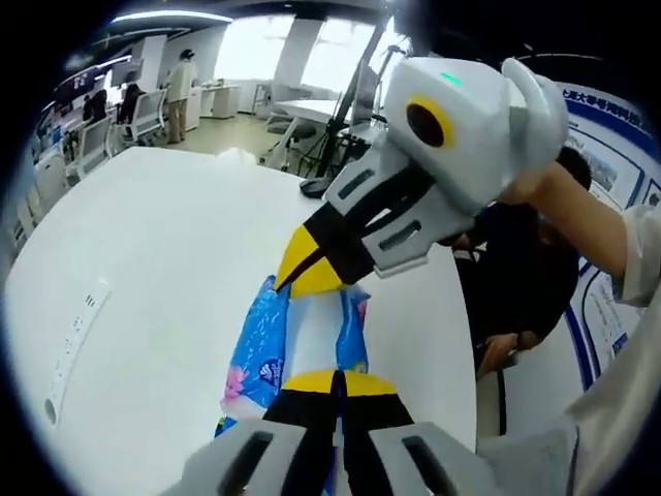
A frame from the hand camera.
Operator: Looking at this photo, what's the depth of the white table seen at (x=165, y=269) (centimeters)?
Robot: 23.6
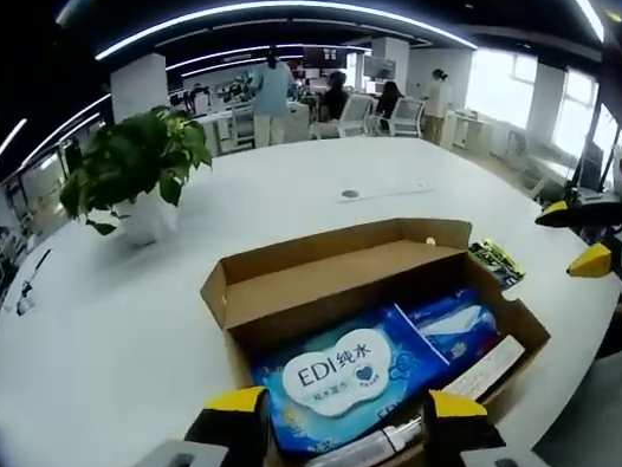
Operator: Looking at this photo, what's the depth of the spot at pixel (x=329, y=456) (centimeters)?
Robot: 14.4
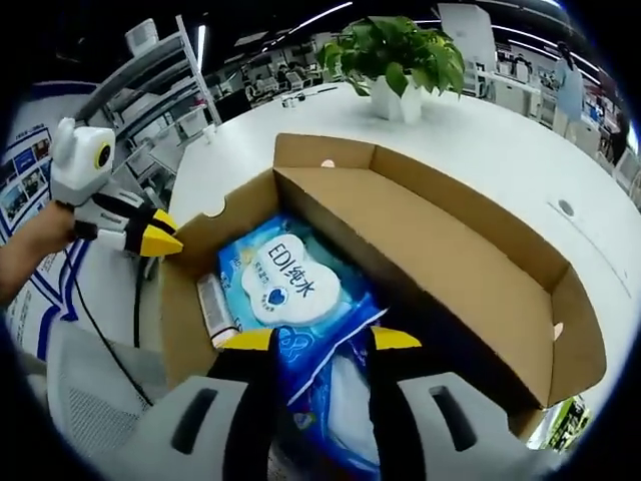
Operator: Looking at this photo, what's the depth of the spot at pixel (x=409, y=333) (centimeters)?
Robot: 11.5
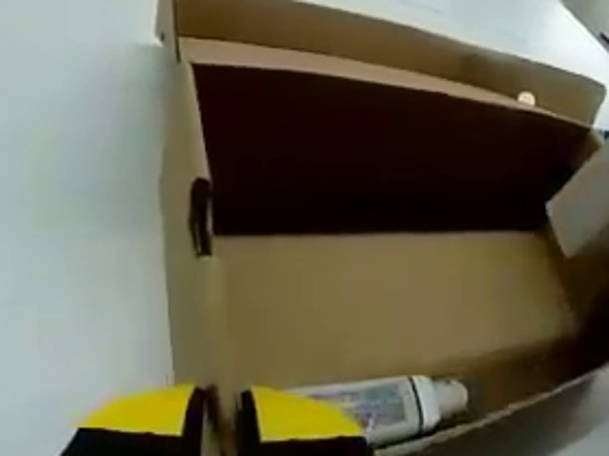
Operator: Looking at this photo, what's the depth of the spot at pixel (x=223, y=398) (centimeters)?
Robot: 10.6
